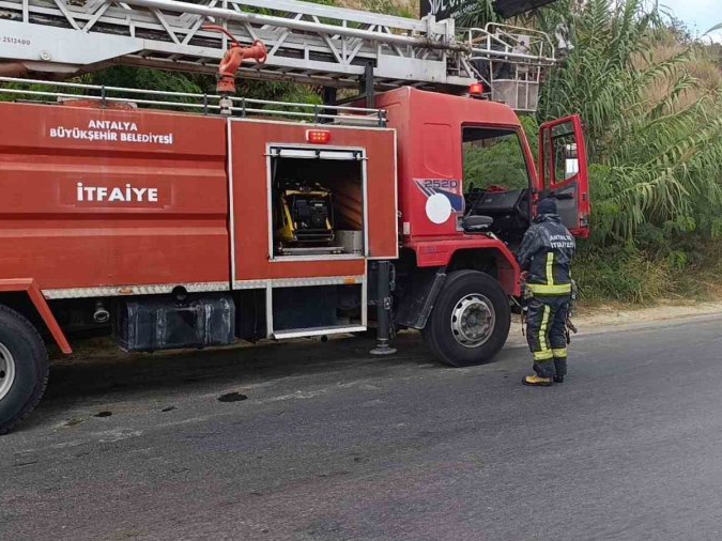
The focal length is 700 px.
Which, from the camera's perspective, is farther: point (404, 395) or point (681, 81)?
point (681, 81)

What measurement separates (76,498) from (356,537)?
1.58 m

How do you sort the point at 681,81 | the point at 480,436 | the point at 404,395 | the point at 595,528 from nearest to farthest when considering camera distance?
the point at 595,528 → the point at 480,436 → the point at 404,395 → the point at 681,81

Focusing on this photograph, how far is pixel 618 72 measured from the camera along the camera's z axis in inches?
483

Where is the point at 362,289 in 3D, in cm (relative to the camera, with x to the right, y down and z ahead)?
(1, 17, 654)

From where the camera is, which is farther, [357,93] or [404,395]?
[357,93]

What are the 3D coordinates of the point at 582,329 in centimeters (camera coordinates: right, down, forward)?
(300, 81, 935)

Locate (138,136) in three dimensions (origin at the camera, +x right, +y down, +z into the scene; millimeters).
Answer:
(-1661, -1006, 5384)

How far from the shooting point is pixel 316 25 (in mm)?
6550

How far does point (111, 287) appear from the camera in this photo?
5.41 metres

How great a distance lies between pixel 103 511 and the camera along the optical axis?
365 centimetres

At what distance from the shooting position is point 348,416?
206 inches

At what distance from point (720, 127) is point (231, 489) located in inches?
473

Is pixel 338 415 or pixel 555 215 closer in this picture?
pixel 338 415

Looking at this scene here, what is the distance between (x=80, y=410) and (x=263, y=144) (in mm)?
2545

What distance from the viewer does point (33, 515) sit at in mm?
3628

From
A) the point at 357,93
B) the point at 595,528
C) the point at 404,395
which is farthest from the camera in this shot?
the point at 357,93

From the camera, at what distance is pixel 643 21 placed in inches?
497

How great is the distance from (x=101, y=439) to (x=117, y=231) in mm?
1537

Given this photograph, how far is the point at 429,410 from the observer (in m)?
5.36

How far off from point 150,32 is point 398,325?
3.53 metres

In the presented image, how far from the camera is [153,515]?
3.57m

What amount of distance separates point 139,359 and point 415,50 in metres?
4.33
